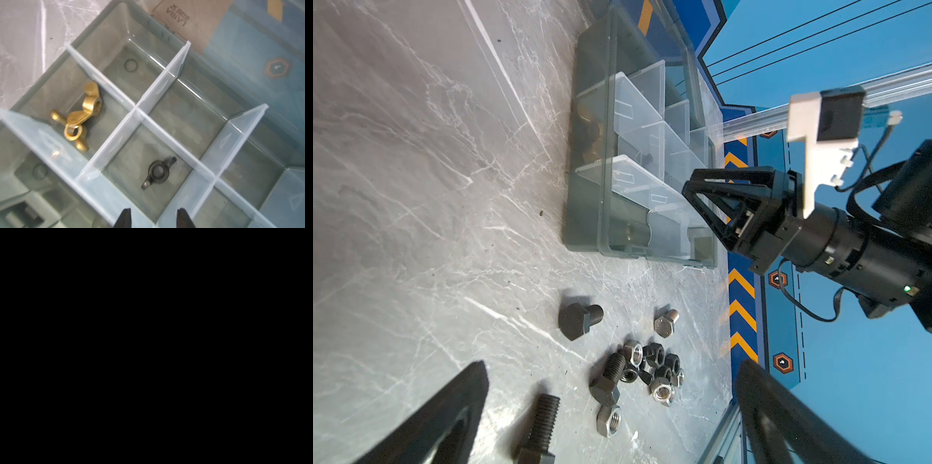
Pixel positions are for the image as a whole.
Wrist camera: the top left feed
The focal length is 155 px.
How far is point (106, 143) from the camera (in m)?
0.11
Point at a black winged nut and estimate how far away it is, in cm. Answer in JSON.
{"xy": [158, 171], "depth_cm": 15.7}
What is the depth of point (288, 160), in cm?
15.0
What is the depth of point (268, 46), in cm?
18.2
